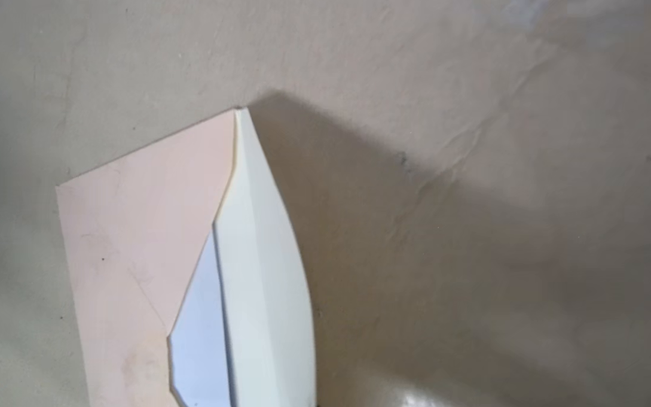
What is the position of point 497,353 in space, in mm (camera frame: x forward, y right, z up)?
(111, 47, -39)

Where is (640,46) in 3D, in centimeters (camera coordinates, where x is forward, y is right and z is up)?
(9.7, 7.2, 3.4)

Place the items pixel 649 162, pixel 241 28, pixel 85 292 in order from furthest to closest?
pixel 85 292 > pixel 241 28 > pixel 649 162

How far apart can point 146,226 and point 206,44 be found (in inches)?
2.83

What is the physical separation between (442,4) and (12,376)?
0.268 meters

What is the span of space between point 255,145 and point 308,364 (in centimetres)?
7.2

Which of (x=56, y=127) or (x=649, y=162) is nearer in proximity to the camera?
(x=649, y=162)

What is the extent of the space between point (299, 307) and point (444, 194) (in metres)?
0.058

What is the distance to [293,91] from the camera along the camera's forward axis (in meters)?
0.134

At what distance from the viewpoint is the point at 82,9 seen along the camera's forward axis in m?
0.177

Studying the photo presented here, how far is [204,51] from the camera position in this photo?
5.88 inches

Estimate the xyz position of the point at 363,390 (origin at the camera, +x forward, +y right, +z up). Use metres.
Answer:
(0.128, 0.012, -0.056)

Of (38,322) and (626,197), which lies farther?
(38,322)

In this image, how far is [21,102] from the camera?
0.655 feet

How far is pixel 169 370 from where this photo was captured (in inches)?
6.33

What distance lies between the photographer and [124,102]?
0.552 feet

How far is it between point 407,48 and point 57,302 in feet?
0.638

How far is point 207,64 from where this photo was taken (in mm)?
149

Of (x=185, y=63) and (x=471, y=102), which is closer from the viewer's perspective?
(x=471, y=102)

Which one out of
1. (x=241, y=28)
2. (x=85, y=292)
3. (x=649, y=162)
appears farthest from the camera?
(x=85, y=292)

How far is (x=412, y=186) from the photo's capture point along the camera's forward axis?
4.70 inches

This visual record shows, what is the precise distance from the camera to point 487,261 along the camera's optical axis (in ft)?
0.366

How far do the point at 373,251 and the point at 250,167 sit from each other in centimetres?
5.1
